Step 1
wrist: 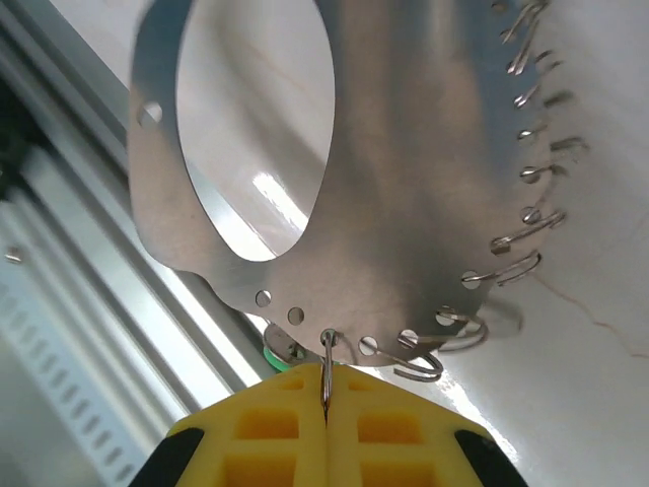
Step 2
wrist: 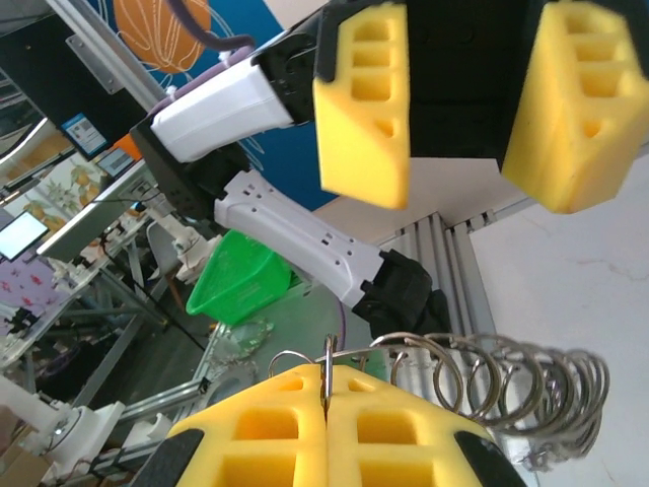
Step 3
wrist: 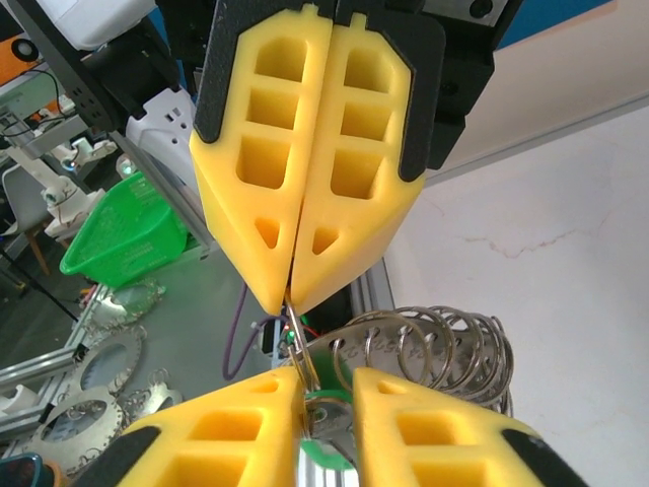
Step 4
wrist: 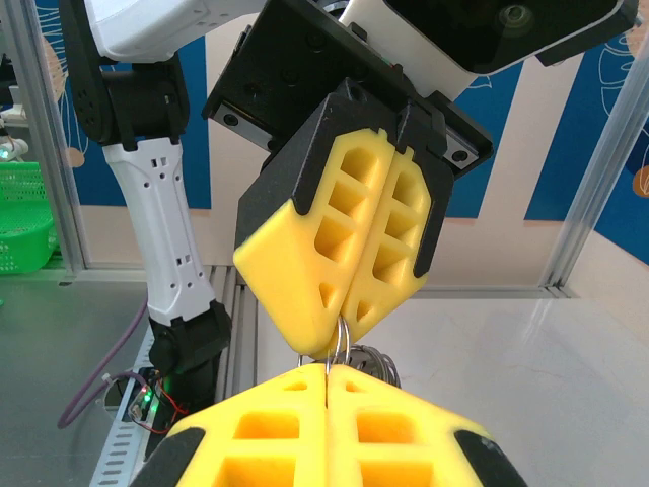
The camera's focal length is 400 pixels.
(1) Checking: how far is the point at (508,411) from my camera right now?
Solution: 560 mm or so.
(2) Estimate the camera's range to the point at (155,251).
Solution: Roughly 415 mm.
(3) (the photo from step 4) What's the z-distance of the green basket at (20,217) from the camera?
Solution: It's roughly 899 mm from the lens.
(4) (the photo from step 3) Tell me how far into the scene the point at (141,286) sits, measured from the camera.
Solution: Around 798 mm.
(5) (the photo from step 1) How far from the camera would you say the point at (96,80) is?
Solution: Estimated at 193 mm.
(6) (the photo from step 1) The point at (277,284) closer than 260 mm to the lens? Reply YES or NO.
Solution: YES.
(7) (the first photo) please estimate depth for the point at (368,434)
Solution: About 71 mm from the camera.
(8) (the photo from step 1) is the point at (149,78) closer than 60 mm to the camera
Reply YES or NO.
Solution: NO.
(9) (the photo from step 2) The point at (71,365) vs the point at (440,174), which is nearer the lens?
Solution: Closer: the point at (440,174)
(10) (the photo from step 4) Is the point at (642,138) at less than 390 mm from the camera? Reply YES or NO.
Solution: NO.
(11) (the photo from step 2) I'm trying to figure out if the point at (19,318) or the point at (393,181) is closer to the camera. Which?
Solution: The nearer one is the point at (393,181).
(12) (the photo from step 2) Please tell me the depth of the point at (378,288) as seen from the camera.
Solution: 429 mm or so.
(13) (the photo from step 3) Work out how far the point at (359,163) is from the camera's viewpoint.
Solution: 88 mm, roughly.
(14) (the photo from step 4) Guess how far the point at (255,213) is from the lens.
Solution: It's roughly 123 mm from the lens.
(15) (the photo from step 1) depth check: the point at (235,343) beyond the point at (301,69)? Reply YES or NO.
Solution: YES.
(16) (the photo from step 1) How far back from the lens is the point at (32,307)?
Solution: 229 mm.
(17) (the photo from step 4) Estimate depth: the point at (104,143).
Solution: About 372 mm.
